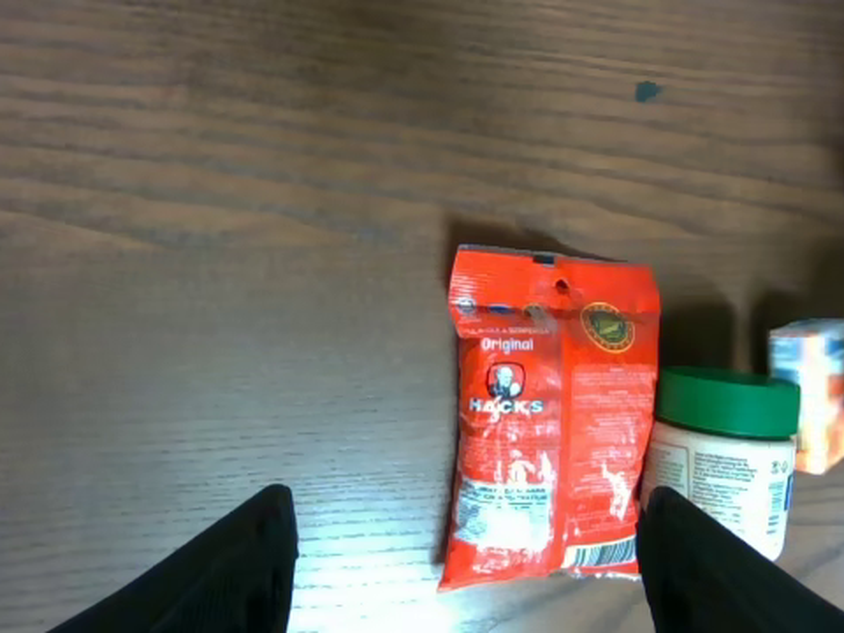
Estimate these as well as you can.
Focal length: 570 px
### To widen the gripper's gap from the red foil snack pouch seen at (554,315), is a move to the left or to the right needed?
left

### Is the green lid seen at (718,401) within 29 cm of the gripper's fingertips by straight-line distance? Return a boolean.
true

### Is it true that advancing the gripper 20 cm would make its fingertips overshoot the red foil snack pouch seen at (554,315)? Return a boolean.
true

